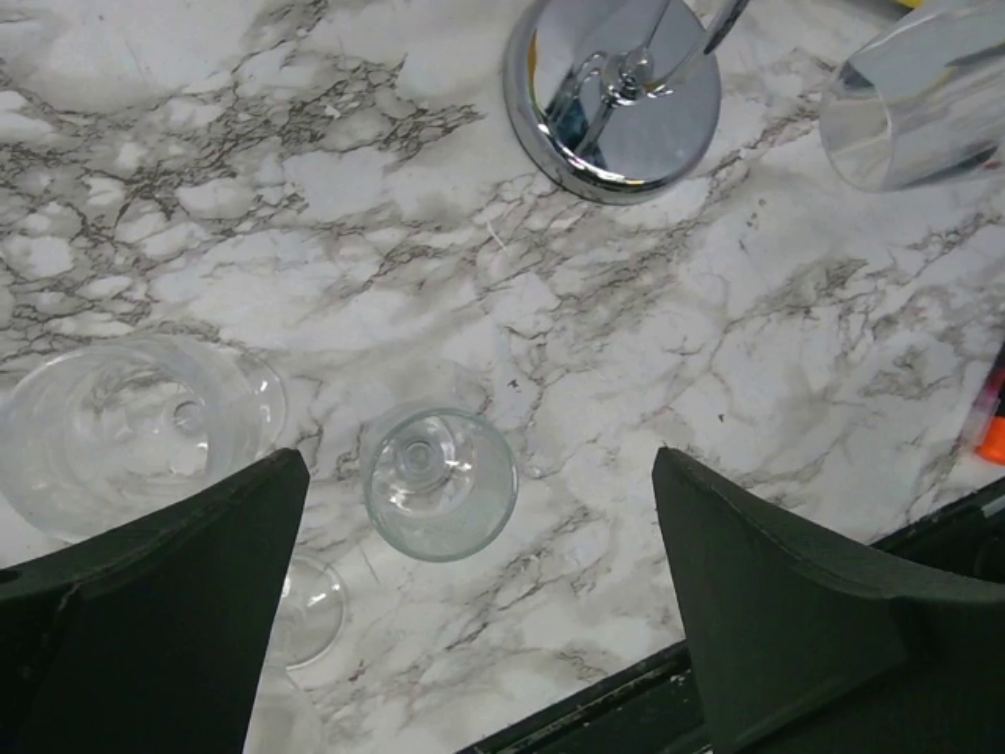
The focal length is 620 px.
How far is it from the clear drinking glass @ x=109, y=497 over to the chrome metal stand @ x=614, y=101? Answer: roughly 0.345 meters
